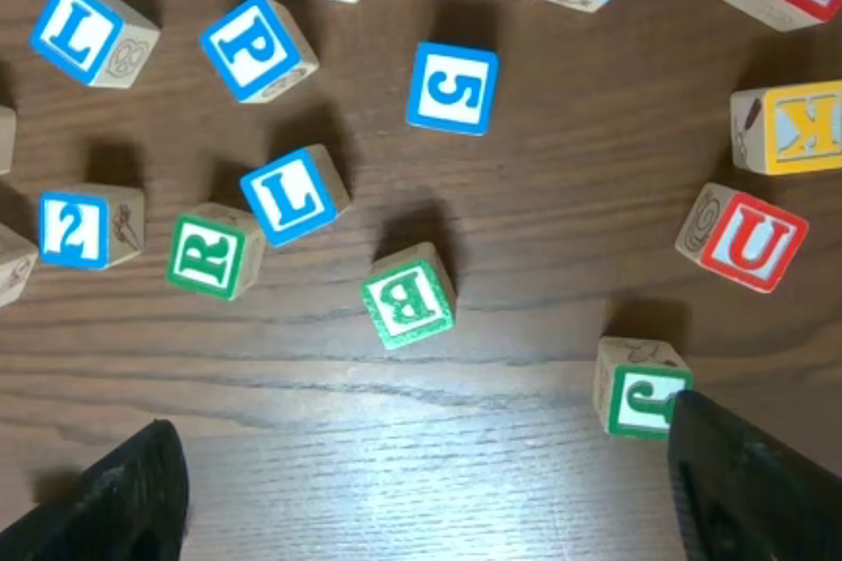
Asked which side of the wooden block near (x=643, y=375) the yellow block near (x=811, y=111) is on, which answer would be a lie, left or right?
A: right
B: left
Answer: B
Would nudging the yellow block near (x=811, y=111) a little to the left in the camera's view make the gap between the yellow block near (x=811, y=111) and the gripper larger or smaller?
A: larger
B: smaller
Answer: B
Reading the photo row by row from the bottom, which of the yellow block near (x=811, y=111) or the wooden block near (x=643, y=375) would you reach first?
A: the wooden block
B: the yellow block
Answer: A
